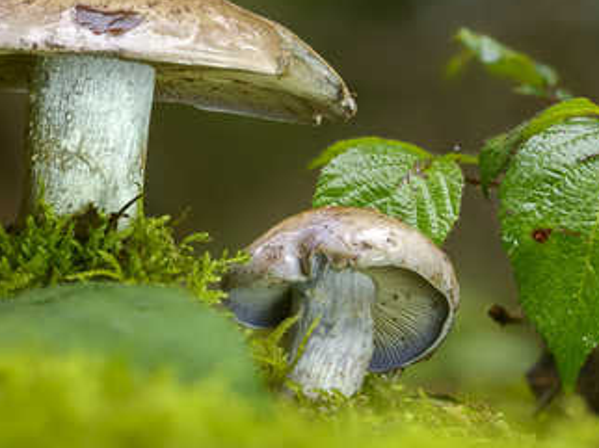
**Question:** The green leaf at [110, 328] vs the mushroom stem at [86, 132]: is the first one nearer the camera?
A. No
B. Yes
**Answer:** B

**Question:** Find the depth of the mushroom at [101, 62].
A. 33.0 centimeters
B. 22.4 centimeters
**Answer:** B

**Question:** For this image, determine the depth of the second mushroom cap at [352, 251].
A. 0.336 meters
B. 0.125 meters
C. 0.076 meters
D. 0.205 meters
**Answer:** D

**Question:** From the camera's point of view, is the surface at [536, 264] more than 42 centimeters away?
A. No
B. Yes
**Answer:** A

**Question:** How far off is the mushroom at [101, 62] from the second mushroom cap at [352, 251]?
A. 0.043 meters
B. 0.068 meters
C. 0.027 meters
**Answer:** B

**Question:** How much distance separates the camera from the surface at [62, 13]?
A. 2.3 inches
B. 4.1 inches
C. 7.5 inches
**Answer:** C

